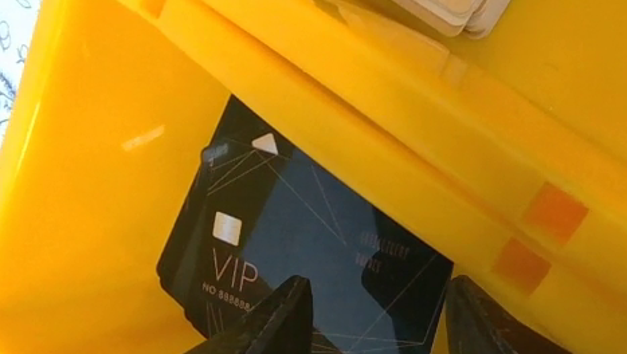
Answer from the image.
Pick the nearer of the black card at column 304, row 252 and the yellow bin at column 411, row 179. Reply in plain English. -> The yellow bin is closer.
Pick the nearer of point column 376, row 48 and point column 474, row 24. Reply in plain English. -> Point column 376, row 48 is closer.
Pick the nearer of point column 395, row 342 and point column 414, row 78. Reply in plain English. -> Point column 414, row 78 is closer.
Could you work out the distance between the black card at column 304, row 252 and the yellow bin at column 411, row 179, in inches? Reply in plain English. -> About 3.6 in, straight-line.
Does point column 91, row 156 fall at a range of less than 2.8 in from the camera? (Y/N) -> N
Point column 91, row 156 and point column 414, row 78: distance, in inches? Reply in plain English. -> 4.3 in
